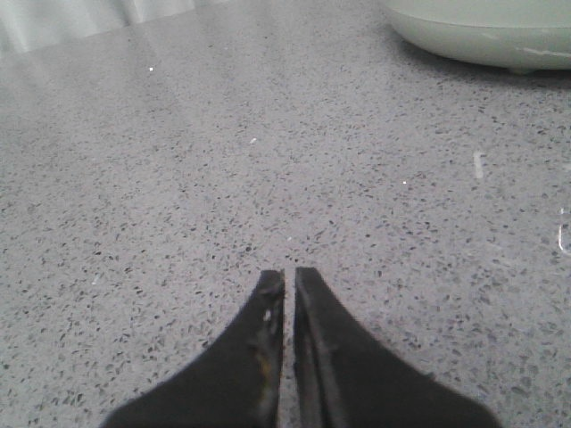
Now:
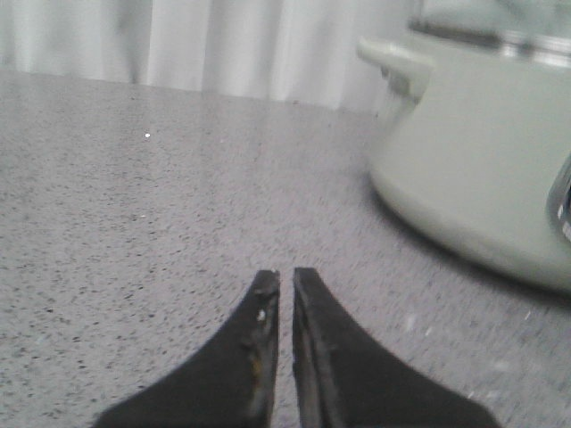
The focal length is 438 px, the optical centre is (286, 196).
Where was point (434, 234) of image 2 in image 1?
[475, 56]
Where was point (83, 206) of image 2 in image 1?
[106, 153]
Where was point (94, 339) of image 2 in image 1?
[144, 265]
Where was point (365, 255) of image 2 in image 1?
[402, 106]
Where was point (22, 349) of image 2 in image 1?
[82, 292]
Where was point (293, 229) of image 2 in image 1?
[318, 107]
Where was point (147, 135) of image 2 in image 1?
[151, 69]
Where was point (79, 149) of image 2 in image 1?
[90, 104]
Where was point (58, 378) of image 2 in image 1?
[119, 307]
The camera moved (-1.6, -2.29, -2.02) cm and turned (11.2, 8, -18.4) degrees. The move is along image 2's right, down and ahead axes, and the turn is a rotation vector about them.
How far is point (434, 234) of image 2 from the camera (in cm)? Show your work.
Same point in image 1: (475, 56)
Lens distortion: small
Corrected for the turn = (475, 56) rotated by (-11.2, -8, 18.4) degrees = (421, 201)
Parallax in y = 201 - 234 = -33 px
Pixels from centre = 201 - 196 = 5 px
Depth = (focal length * move down - pixels from centre * move ahead) / parallax = (438 * (-2.29) - 5 * (-2.02)) / (-33) = (-1003.02 - (-10.1)) / (-33) = -992.92 / (-33) = 30.1 cm
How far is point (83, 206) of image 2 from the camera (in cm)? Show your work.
Same point in image 1: (106, 153)
Lens distortion: small
Corrected for the turn = (106, 153) rotated by (-11.2, -8, 18.4) degrees = (44, 170)
Parallax in x = 44 - 83 = -39 px
Pixels from centre = 44 - 286 = -242 px
Depth = (focal length * move right - pixels from centre * move ahead) / parallax = (438 * (-1.6) - (-242) * (-2.02)) / (-39) = (-700.8 - 488.84) / (-39) = -1189.64 / (-39) = 30.5 cm
